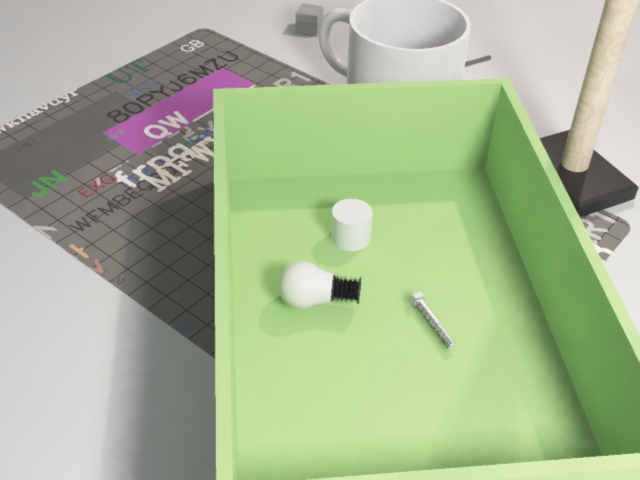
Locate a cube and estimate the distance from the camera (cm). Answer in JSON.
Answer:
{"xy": [308, 19], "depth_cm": 73.6}

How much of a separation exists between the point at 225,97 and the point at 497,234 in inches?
7.98

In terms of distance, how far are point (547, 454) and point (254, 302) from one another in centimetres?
18.9

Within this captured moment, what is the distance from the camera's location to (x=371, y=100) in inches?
21.55

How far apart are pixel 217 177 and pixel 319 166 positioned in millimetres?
129

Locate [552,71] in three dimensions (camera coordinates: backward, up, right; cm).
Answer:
(-70.8, 14.7, 20.3)

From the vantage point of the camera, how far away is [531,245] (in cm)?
50.7

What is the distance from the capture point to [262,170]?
0.578 m

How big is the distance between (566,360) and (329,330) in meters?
0.136

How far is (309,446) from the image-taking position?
1.377ft

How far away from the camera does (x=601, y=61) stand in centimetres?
51.9

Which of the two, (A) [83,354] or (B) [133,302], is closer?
(A) [83,354]

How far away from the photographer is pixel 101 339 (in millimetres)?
474

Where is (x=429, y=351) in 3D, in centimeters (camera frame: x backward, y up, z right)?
(-46.8, -6.4, 6.3)

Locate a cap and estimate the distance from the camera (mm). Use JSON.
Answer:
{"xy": [351, 224], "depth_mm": 514}

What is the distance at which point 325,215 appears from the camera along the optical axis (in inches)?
21.84

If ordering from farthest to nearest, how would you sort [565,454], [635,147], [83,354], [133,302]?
[635,147] > [133,302] > [83,354] > [565,454]

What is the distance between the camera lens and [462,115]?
0.563 metres

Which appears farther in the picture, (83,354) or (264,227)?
(264,227)
